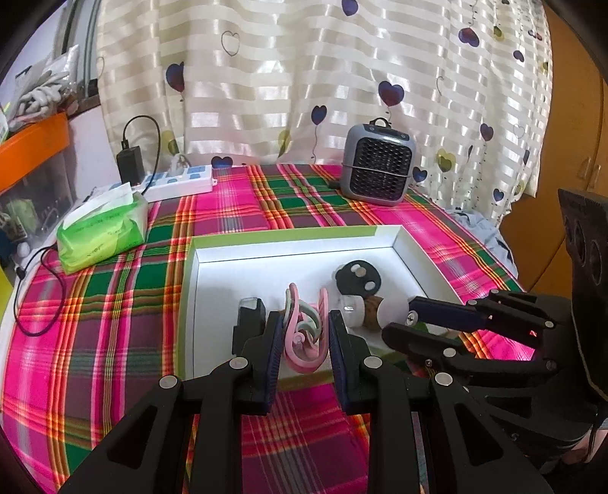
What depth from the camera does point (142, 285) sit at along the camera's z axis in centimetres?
20.0

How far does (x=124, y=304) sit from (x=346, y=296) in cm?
21.5

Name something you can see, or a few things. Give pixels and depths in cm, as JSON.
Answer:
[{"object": "plaid tablecloth", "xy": [113, 323], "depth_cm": 16.2}, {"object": "heart-patterned curtain", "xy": [304, 76], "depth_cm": 34.6}, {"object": "pink clip", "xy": [304, 342], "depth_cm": 11.7}, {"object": "green tissue pack", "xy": [103, 231], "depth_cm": 20.8}, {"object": "white power strip", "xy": [182, 184], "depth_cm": 33.7}, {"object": "small grey heater", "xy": [376, 171], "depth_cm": 34.5}]

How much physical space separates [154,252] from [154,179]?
18.9 cm

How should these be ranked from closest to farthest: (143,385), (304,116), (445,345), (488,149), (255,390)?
(255,390) → (445,345) → (143,385) → (304,116) → (488,149)

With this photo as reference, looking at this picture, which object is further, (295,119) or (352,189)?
(295,119)

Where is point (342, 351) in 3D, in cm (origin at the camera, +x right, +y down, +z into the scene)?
(1.5, 3.6, 8.5)

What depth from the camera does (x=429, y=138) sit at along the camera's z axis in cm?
48.0

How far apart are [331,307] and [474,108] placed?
705mm

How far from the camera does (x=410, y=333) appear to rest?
121 millimetres

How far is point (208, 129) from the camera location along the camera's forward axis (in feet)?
1.23

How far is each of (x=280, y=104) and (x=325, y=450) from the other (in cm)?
51.6

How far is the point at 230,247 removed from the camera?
231mm

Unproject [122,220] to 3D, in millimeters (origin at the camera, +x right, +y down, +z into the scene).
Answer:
(-221, -45, 219)

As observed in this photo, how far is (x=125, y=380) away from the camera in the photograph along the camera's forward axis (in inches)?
5.01

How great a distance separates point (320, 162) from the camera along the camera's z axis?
20.40 inches

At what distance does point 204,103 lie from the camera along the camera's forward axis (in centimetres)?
32.9

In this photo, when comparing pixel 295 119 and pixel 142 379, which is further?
pixel 295 119
